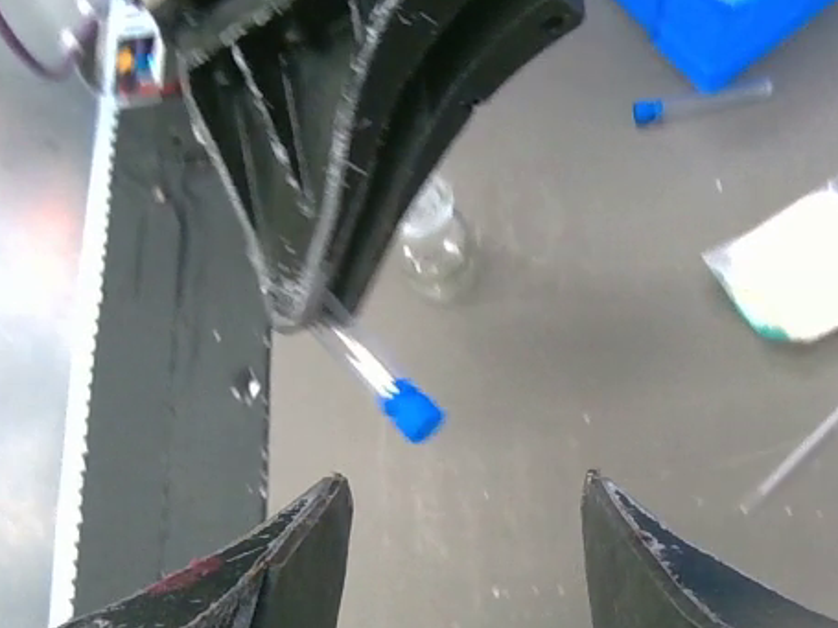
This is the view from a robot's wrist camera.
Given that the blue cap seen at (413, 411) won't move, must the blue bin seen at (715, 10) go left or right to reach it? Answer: left
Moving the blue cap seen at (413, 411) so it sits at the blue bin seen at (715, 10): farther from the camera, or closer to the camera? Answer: farther
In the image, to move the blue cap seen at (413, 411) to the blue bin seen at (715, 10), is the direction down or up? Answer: up
